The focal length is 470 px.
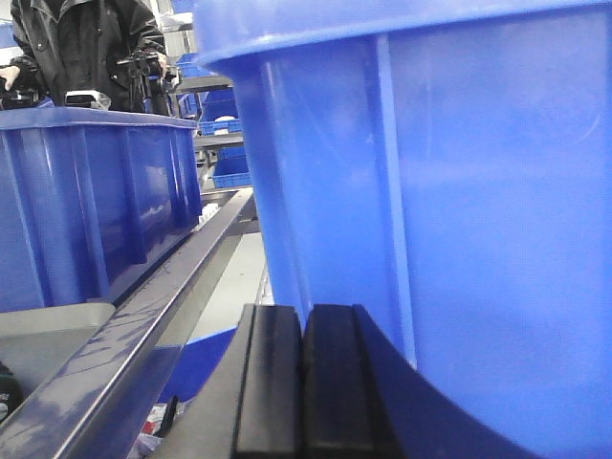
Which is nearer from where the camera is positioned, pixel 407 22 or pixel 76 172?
pixel 407 22

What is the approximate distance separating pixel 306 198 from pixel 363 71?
0.05 meters

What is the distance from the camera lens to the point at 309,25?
0.13 meters

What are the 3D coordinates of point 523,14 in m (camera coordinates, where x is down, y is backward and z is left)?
(-0.057, -0.136, -0.062)

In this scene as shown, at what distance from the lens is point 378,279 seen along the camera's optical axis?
176 millimetres

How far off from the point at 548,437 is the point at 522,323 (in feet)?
0.20

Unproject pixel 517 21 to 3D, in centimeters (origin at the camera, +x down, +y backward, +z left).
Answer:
(-5.6, -13.8, -6.1)

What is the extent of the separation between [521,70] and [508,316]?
0.291 feet

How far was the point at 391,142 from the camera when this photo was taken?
143mm

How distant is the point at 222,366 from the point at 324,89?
0.09m

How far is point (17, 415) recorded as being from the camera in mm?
223

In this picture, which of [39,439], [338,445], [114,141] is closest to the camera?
[338,445]

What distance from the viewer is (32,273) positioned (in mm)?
371

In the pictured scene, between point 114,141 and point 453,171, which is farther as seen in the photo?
point 114,141

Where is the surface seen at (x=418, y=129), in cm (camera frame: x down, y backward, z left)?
(-2.6, -14.4, -3.4)

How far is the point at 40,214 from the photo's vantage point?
0.36m

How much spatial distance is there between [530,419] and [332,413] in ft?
0.52

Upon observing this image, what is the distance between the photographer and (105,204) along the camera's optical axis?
434mm

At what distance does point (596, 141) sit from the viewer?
151 mm

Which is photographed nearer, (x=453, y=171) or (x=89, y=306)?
(x=453, y=171)

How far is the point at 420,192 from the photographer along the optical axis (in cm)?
15.3

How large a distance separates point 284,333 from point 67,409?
176 millimetres

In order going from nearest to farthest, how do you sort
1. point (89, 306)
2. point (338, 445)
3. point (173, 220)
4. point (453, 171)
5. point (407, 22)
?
point (338, 445) → point (407, 22) → point (453, 171) → point (89, 306) → point (173, 220)
